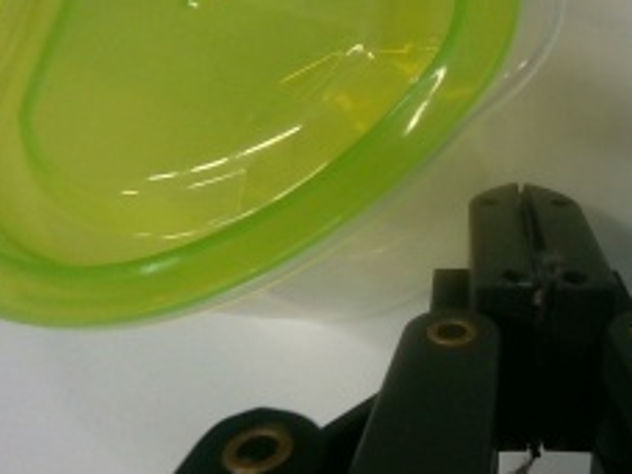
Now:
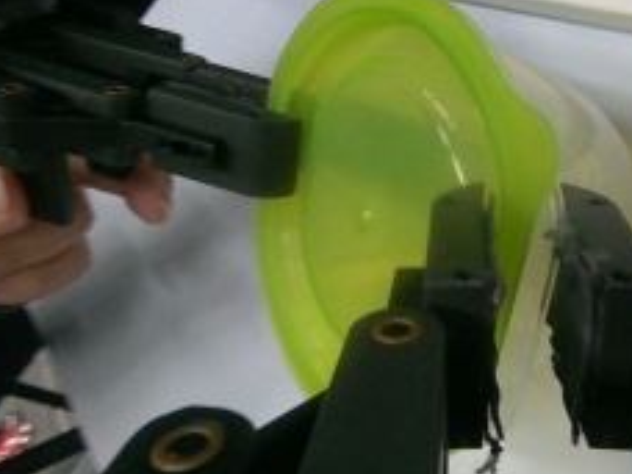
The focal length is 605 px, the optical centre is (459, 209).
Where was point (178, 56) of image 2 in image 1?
out of view
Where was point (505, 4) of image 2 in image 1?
out of view
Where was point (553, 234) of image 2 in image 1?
moved
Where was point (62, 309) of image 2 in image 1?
out of view
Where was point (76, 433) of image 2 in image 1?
out of view
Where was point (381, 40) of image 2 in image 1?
out of view
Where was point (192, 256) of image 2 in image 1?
out of view
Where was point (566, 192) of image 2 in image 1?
moved
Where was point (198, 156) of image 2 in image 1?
moved
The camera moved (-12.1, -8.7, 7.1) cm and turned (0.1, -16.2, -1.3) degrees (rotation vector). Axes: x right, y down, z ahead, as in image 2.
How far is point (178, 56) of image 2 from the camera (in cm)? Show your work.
In image 1: out of view, so can't triangulate
Depth by eye ≈ 18.4 cm
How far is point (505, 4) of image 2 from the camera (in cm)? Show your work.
In image 1: out of view, so can't triangulate
Depth by eye ≈ 23.3 cm
